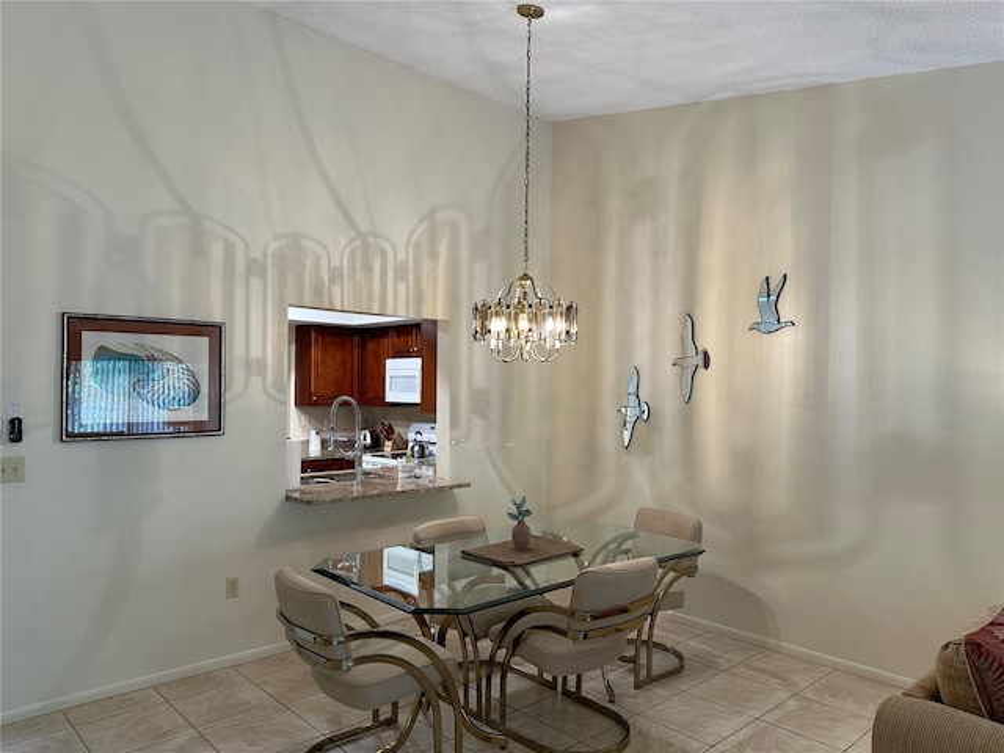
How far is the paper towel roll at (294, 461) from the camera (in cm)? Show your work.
Endpoints: (294, 439), (293, 489)
Real size ≈ 28.3 cm
Size in pixels = √((294 − 293)² + (489 − 439)²) = 50 px
Focal length ≈ 730 px
Depth = focal length × real size / size in pixels = 730 × 28.3 / 50 = 413.2 cm
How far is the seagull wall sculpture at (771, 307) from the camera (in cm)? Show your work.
Endpoints: (768, 275), (768, 334)
Real size ≈ 34.7 cm
Size in pixels = 334 − 275 = 59 px
Depth = focal length × real size / size in pixels = 730 × 34.7 / 59 = 429.3 cm
